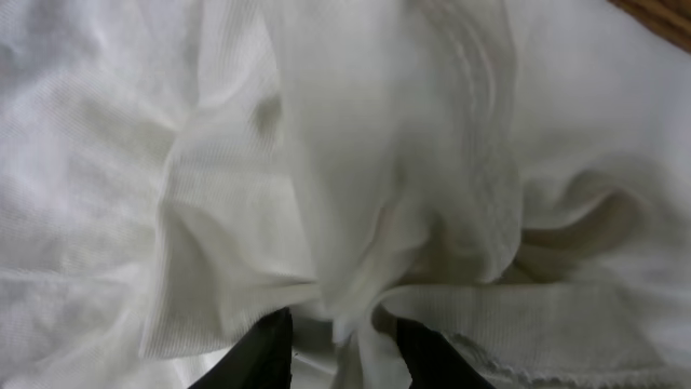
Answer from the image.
Relative to where the gripper currently aims, the white fabric located at (260, 149) lies 0.021 m left and 0.044 m up.
Moving straight along its axis, the tool tip reaches the level of the white fabric located at (260, 149) after 0.013 m.
